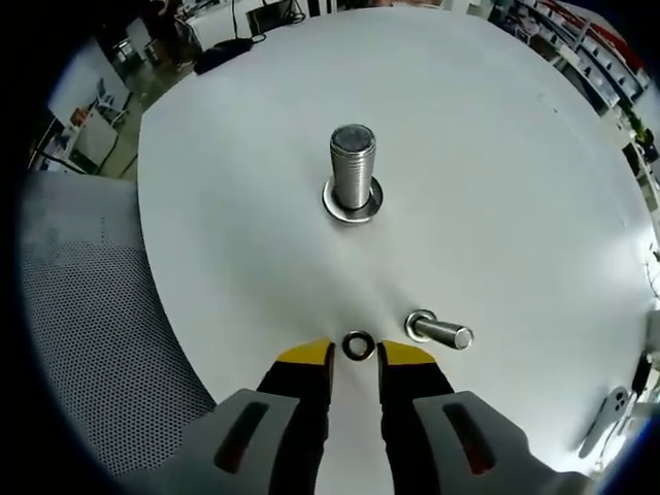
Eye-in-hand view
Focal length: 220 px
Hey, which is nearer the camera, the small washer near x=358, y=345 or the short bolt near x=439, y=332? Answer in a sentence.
The nearer to the camera, of the small washer near x=358, y=345 and the short bolt near x=439, y=332, is the short bolt.
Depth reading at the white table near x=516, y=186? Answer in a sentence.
The white table near x=516, y=186 is at a depth of 15.2 cm.
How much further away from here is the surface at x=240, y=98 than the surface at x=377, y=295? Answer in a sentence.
Relative to the surface at x=377, y=295, the surface at x=240, y=98 is further back by 5.4 cm.
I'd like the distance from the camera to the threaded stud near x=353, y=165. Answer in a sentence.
In camera coordinates, the threaded stud near x=353, y=165 has a depth of 9.0 cm.
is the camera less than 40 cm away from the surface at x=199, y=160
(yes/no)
yes
